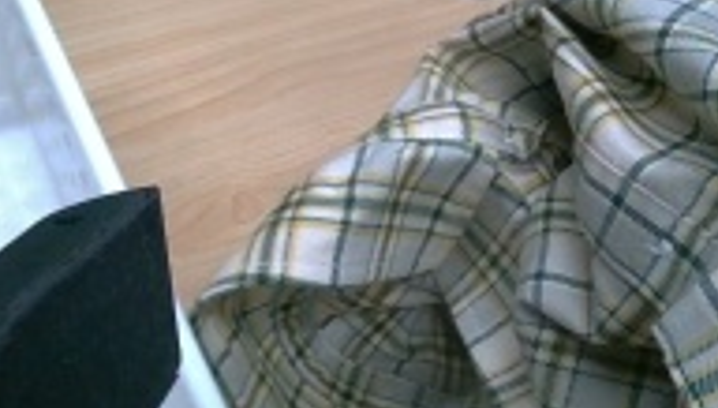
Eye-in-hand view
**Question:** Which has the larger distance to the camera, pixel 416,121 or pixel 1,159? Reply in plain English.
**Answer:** Out of pixel 416,121 and pixel 1,159, the one further from the camera is pixel 1,159.

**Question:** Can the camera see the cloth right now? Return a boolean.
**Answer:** True

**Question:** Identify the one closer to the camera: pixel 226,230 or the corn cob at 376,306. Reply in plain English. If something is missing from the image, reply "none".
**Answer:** none

